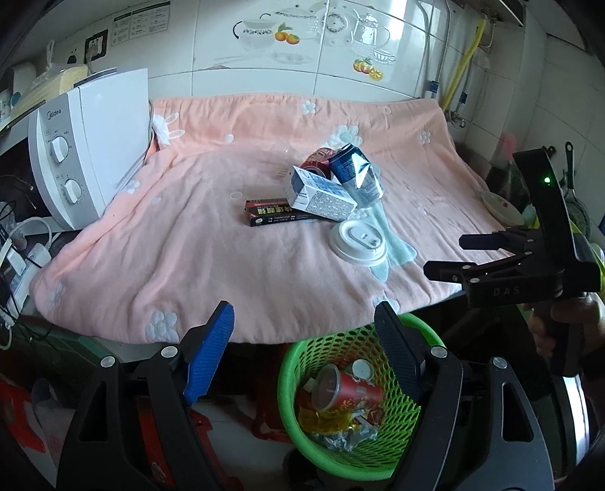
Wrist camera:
Operator: In this picture, how far from the camera is the point at [257, 57]?
Robot: 0.436 m
Operator: What is the depth value of the point at [287, 201]?
Robot: 0.369 m
Operator: Give me the range from the camera to the point at [357, 221].
Robot: 0.368 m
Operator: dist the point at [287, 201] to the point at [257, 57]?
Robot: 0.416 m
